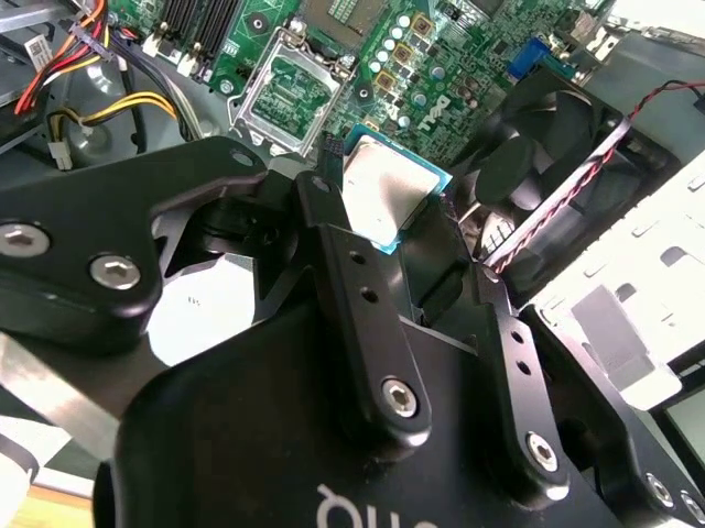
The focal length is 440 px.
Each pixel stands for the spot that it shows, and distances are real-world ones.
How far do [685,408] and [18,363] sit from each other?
1.752 meters

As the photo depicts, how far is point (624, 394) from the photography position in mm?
260

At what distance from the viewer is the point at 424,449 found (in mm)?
71

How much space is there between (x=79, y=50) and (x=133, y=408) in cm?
24.5

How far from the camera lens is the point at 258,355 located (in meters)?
0.070

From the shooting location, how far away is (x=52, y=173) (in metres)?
0.305

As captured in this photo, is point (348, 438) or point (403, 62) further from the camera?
point (403, 62)

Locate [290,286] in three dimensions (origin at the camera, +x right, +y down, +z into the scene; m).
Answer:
(-0.014, 0.006, 0.101)

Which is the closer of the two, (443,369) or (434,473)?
(434,473)

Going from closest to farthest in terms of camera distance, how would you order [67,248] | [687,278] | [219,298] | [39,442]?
[67,248] < [219,298] < [687,278] < [39,442]

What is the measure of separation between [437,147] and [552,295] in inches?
6.24

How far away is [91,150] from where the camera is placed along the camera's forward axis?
1.021ft

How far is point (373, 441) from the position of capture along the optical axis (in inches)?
2.49

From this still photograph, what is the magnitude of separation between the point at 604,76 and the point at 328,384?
0.234m

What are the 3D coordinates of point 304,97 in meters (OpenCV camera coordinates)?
(-0.029, -0.106, 0.281)

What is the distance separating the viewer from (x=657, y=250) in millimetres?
363

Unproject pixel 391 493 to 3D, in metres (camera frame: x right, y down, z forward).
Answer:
(0.006, 0.033, 0.062)

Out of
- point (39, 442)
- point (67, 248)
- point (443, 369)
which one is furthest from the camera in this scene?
point (39, 442)

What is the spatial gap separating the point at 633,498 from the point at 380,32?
25.5cm

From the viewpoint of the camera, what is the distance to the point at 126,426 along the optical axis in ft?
0.187

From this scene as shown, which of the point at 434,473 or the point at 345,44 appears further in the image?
the point at 345,44

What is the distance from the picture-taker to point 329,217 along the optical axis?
0.106m
